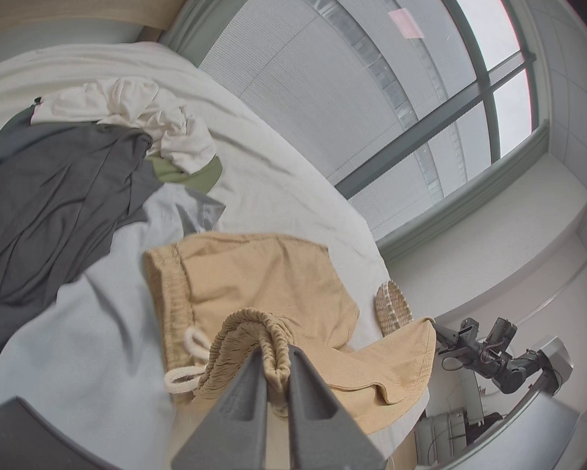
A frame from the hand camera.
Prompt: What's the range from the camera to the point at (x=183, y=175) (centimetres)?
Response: Approximately 25.7 cm

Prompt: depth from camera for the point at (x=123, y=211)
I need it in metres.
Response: Approximately 0.149 m

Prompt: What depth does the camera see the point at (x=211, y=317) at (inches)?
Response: Approximately 6.6 in

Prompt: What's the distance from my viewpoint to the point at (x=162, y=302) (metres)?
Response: Approximately 0.141 m

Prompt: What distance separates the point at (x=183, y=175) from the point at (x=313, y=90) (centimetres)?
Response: Approximately 111.7 cm

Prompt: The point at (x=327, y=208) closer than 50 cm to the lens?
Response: No

